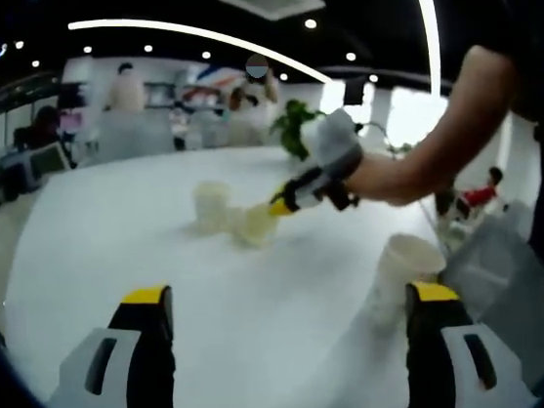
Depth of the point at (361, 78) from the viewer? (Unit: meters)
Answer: 1.807 m or so.
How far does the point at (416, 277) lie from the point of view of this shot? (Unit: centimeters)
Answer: The depth is 14.6 cm.
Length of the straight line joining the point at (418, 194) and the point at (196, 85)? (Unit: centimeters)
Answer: They're about 557.0 cm apart.
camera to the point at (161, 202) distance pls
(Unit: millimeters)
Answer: 456 mm from the camera.
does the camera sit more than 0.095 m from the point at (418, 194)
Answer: yes
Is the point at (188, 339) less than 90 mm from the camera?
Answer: no
